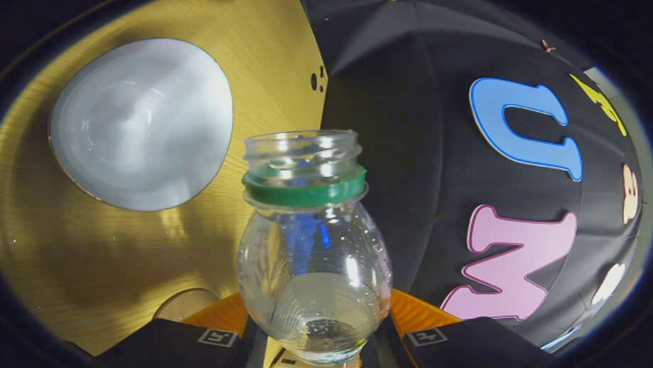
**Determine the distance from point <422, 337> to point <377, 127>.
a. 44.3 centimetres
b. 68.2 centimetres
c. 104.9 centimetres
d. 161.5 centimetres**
a. 44.3 centimetres

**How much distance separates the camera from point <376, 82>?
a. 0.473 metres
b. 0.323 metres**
a. 0.473 metres

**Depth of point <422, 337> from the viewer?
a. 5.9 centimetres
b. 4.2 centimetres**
a. 5.9 centimetres

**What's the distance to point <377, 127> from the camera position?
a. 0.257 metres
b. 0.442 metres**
b. 0.442 metres

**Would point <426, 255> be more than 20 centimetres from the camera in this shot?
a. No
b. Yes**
b. Yes

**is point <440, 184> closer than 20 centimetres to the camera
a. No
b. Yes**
a. No

